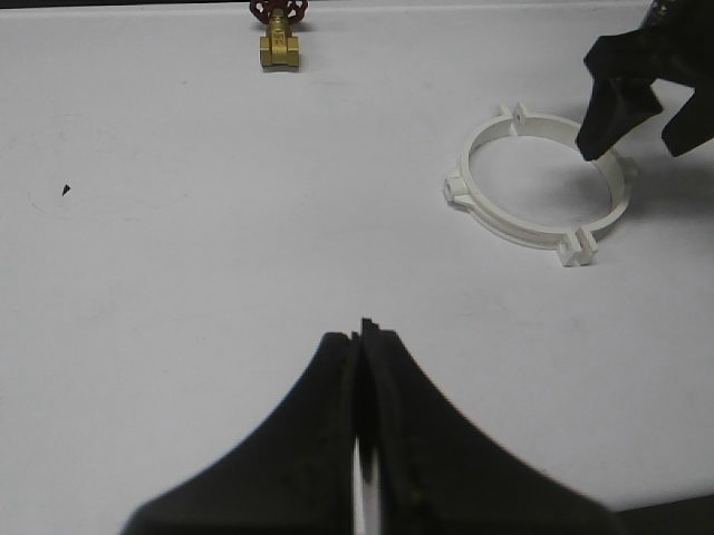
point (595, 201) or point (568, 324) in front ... Point (568, 324).
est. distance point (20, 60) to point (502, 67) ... 433 mm.
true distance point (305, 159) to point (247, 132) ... 57 mm.
